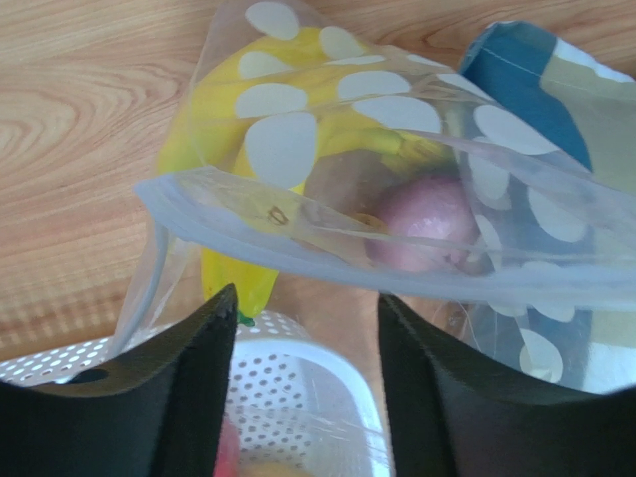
the spot at (226, 66) depth (from camera) - 0.20 m.
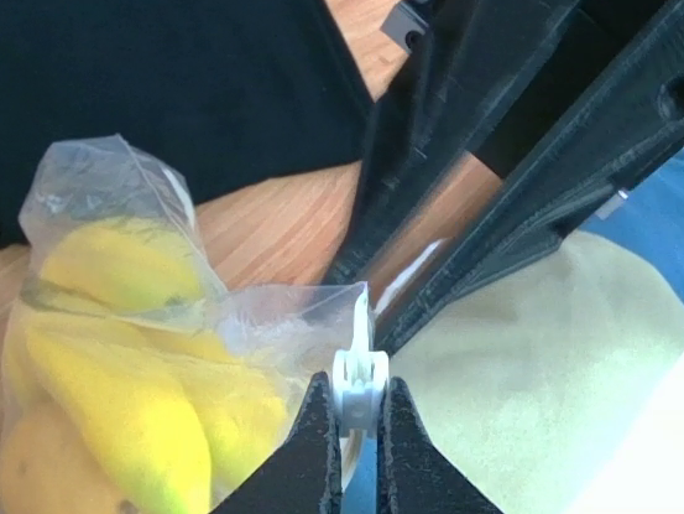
the spot at (105, 35) depth (from camera) - 0.49 m.
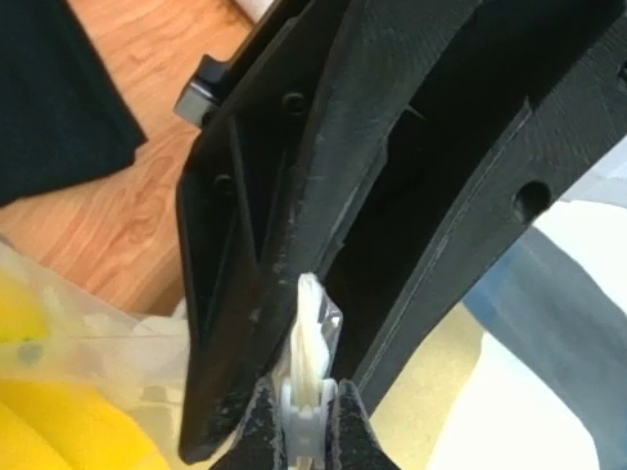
the spot at (246, 82) depth (from camera) - 0.19 m.
